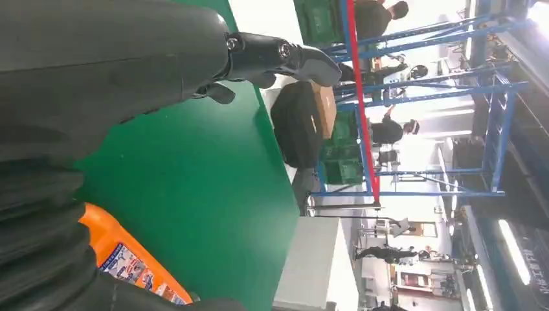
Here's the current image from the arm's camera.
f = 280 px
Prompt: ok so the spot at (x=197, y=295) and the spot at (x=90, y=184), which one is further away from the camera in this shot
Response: The spot at (x=197, y=295).

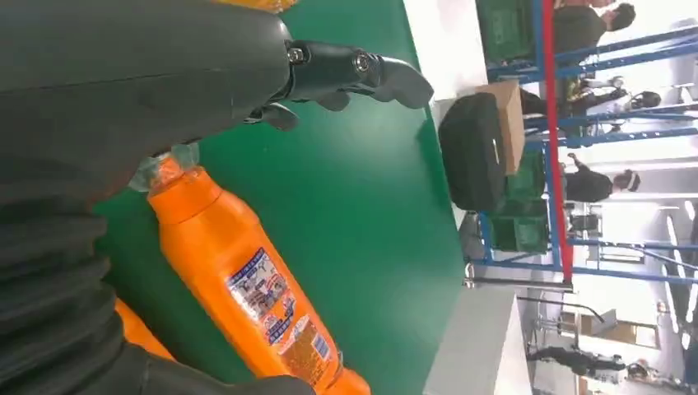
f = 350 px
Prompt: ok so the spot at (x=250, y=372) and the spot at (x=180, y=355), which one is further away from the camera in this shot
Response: The spot at (x=250, y=372).

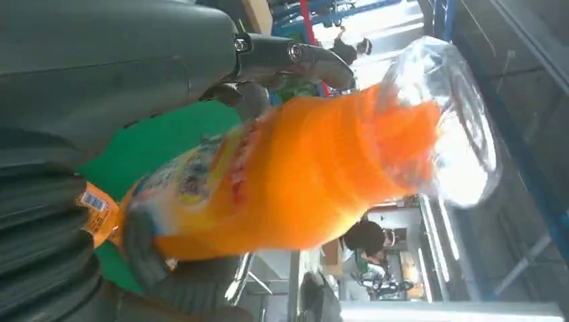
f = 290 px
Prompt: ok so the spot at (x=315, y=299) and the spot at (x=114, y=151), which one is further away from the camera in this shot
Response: The spot at (x=315, y=299).

